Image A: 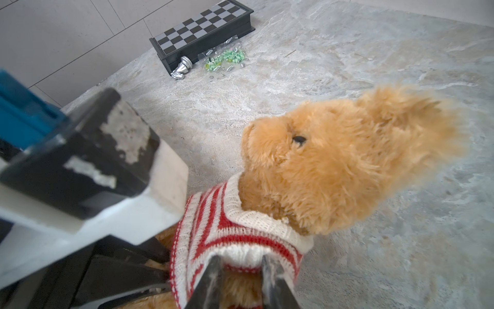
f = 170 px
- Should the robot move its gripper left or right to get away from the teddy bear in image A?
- Left
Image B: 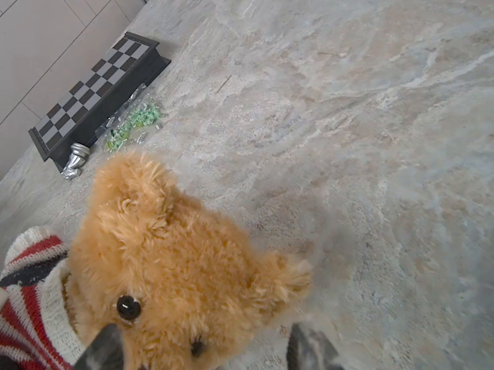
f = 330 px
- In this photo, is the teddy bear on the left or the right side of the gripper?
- Left
